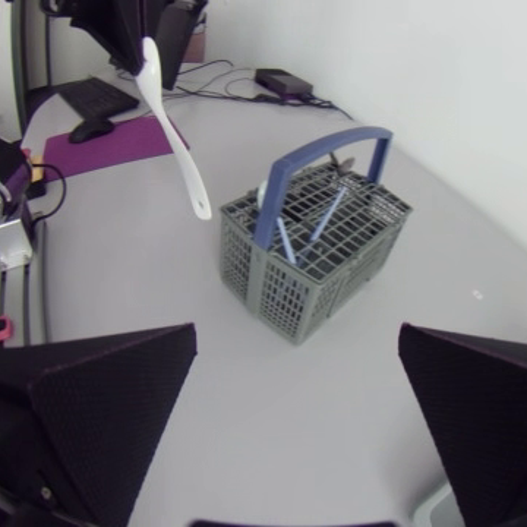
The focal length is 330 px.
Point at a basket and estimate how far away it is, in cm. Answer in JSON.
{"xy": [293, 293], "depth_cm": 33.5}
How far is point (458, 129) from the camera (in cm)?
74.0
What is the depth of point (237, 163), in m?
0.682
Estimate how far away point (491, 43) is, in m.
0.577
